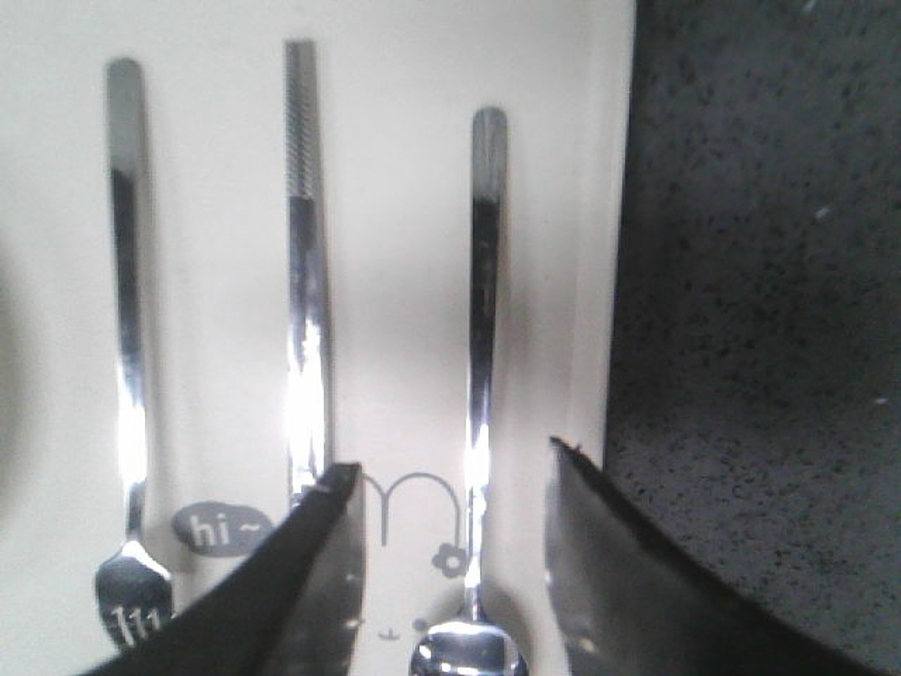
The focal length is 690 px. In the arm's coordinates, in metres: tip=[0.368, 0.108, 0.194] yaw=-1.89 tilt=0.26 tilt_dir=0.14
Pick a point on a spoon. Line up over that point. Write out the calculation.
Spoon: pixel (482, 354)
Where the gripper would land: (494, 393)
Error right in the image ~ -0.004 m
Error up in the image ~ 0.012 m
Image right, in the arm's axes = (cos(yaw), sin(yaw)) = (cos(-1.89), sin(-1.89)) = (-0.314, -0.949)
Image up, in the arm's axes = (-sin(yaw), cos(yaw)) = (0.949, -0.314)
Move = error right * image right + error up * image up = -0.004 * (-0.314, -0.949) + 0.012 * (0.949, -0.314) = (0.013, 0.000) m
Goal = tip + move = (0.368, 0.108) + (0.013, 0.000) = (0.381, 0.108) m
Length of the move = sqrt(0.013**2 + 0.000**2) = 0.013 m
Lined up to begin with (within 0.02 m)? 0.013 < 0.02, so yes
